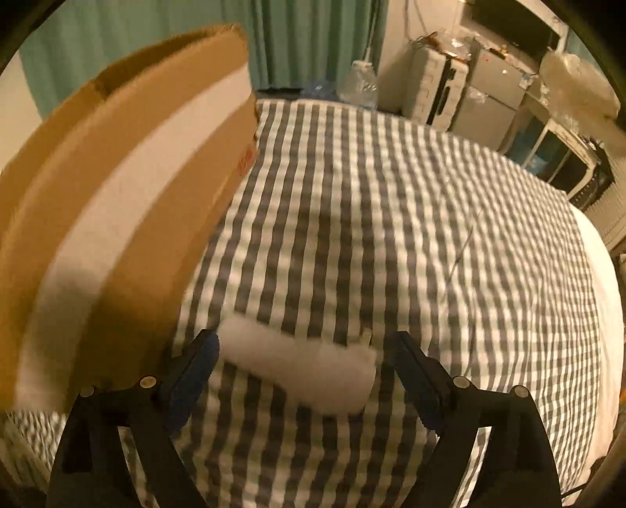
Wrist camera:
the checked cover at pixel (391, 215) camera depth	18.4 centimeters.
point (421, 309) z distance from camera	14.9 centimeters.
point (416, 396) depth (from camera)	7.6 centimeters.
